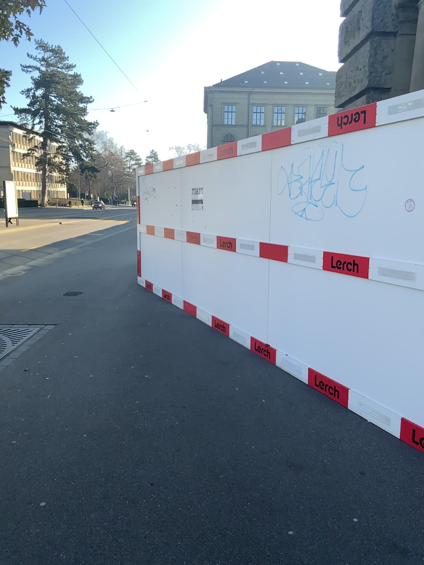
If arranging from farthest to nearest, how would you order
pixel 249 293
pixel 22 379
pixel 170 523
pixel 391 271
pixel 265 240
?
1. pixel 249 293
2. pixel 265 240
3. pixel 22 379
4. pixel 391 271
5. pixel 170 523

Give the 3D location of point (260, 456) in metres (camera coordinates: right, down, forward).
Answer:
(0.30, 1.08, 2.81)

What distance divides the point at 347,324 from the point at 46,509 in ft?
7.51

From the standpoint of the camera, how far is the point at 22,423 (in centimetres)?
327

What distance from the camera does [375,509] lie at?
2.30 metres

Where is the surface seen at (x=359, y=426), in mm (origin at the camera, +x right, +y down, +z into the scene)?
(1022, 1029, 3225)

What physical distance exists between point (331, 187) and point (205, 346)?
84.0 inches

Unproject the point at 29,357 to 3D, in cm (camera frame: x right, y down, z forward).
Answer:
(-177, 79, 455)

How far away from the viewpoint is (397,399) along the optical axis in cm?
299

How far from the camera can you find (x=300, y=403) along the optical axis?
140 inches

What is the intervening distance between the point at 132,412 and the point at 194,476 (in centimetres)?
96

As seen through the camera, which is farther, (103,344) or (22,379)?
(103,344)

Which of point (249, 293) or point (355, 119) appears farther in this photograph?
point (249, 293)

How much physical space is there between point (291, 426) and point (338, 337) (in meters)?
0.78

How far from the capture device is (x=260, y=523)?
2.21 metres

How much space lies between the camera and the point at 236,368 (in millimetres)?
4273

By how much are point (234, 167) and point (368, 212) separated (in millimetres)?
2045

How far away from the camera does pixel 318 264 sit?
373 cm

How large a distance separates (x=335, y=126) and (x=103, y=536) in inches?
116

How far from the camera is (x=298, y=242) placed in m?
3.98

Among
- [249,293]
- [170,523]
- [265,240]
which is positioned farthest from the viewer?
[249,293]

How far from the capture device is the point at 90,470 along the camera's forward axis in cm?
267

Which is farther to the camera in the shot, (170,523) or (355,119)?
(355,119)
